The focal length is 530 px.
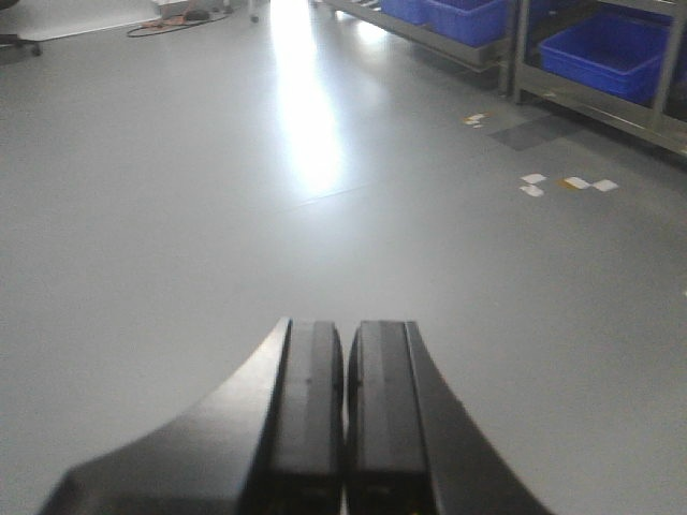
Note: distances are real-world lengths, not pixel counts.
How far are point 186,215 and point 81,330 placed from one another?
22.33 inches

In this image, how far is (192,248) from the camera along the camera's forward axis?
172.7 centimetres

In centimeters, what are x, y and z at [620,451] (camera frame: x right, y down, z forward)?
(57.4, 43.1, 105.7)

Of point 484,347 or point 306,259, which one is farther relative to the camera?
point 306,259

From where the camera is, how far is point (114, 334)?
1.45m

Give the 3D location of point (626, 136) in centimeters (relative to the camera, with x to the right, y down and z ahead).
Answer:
(112.7, -37.1, 203.9)

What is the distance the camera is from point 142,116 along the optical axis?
2675 millimetres

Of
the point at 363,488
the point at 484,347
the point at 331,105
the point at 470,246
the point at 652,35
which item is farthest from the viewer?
the point at 331,105

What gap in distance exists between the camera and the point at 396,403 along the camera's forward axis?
0.09 meters

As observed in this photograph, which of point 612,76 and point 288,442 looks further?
point 612,76

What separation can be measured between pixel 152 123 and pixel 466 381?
202.1cm

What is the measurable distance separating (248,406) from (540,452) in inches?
45.40

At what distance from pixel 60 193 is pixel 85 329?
0.83 m

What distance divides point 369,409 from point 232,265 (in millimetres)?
1595

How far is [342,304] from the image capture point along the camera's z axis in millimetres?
1459

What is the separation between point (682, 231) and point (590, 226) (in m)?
0.24

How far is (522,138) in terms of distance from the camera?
213.7cm

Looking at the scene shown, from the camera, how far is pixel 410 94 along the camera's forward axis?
8.574 feet

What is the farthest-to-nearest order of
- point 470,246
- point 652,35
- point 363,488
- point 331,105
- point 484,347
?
point 331,105 > point 652,35 > point 470,246 > point 484,347 > point 363,488

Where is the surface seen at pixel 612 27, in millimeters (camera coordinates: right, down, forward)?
(1088, -800, 2065)

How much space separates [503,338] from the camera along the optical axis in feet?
4.32

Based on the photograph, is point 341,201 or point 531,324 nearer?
point 531,324

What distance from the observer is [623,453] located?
105.1cm
